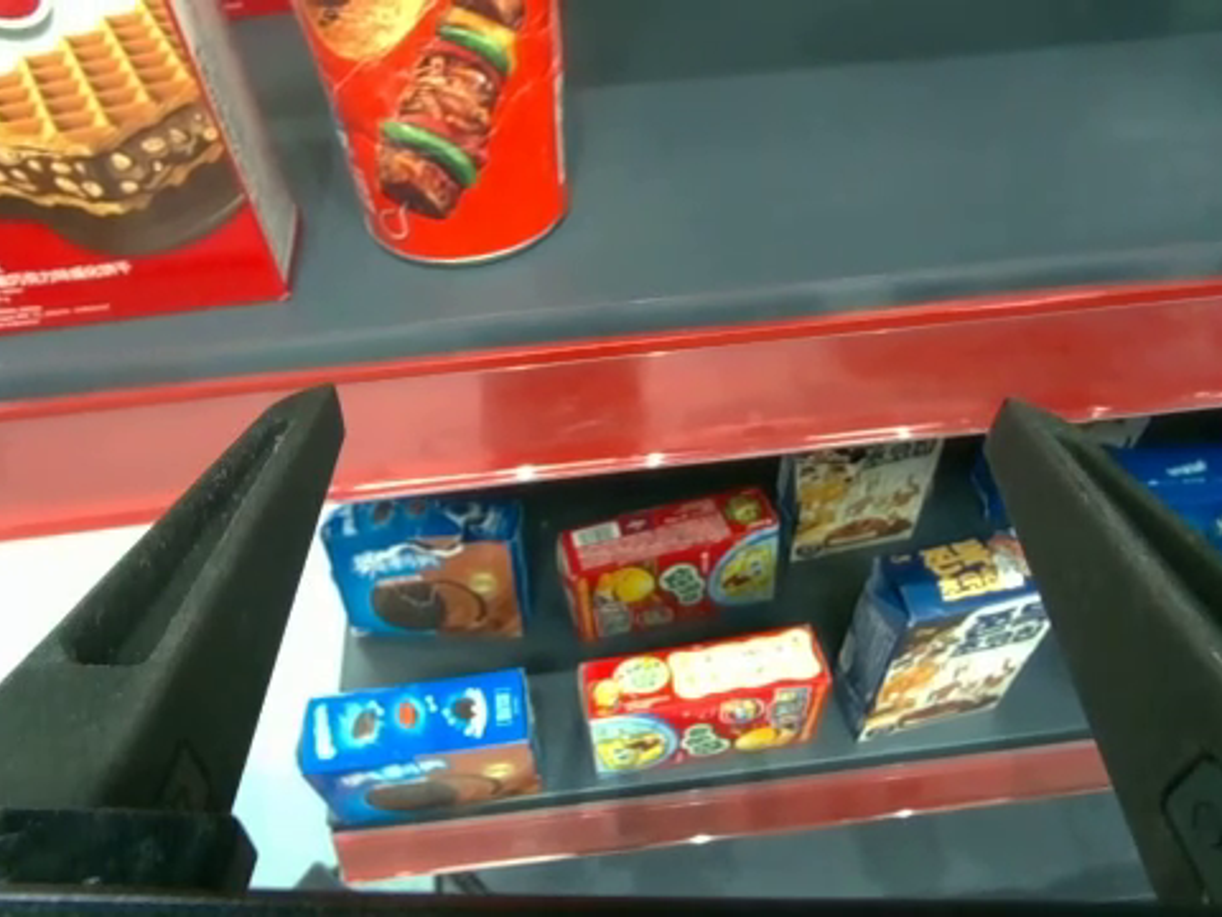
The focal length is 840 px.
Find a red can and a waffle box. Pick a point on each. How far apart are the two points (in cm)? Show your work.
Red can: at (441, 67), depth: about 21.7 cm
Waffle box: at (34, 131), depth: about 20.4 cm
Difference in the image plane: about 10.1 cm
Depth difference = 21.7 - 20.4 = 1.3 cm
Total distance = sqrt(difference in the image plane^2 + depth difference^2) = sqrt(10.1^2 + 1.3^2) = 10.2 cm
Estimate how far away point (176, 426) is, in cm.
23.9
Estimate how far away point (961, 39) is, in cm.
34.4
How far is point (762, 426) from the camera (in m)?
0.25
